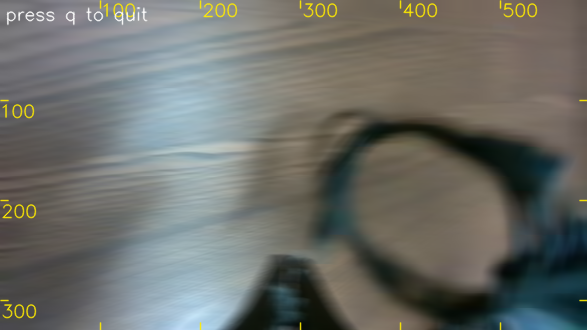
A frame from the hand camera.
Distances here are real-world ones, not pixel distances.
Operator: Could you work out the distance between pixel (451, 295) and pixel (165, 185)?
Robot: Just about 51.0 centimeters.
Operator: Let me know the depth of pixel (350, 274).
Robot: 39.6 centimeters from the camera.
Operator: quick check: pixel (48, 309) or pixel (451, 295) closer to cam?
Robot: Pixel (48, 309) is closer.
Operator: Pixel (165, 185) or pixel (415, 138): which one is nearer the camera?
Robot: Pixel (165, 185).
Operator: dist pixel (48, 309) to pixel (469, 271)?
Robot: About 60.5 centimeters apart.
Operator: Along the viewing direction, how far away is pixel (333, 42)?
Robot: I'd say 35.1 centimeters.
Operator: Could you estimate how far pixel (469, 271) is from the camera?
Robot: I'd say 54.0 centimeters.
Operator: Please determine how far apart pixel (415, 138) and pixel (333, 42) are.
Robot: The distance is about 18.9 centimeters.
